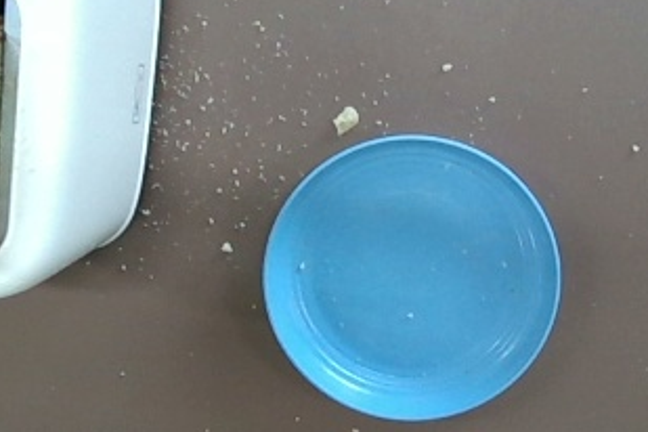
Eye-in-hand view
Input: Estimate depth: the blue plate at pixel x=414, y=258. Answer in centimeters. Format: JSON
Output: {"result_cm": 56}
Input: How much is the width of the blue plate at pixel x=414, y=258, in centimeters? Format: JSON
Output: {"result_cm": 20}
